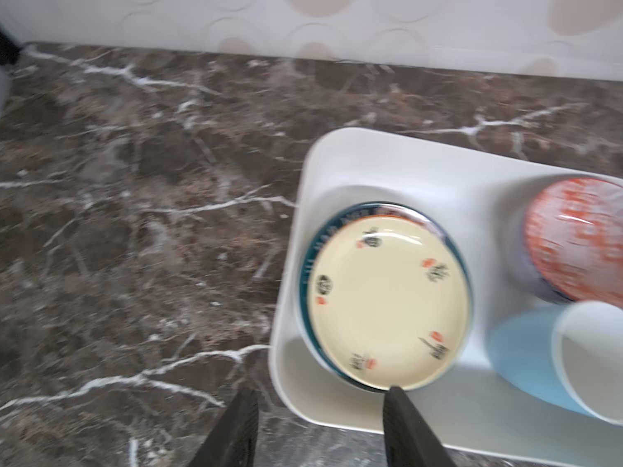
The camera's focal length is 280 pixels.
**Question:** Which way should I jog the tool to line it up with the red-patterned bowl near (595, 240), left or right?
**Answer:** right

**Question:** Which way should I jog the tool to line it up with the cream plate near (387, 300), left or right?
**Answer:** right

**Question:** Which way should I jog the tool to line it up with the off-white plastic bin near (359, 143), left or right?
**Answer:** right

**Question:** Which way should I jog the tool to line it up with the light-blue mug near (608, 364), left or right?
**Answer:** right

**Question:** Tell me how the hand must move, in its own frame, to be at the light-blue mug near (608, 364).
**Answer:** 0.238 m to the right, 0.093 m down, 0.098 m forward

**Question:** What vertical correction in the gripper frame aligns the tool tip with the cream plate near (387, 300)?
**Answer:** 0.082 m down

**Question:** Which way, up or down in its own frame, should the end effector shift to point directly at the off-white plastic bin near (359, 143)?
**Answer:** up

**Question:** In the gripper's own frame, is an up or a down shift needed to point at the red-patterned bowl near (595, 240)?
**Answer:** down

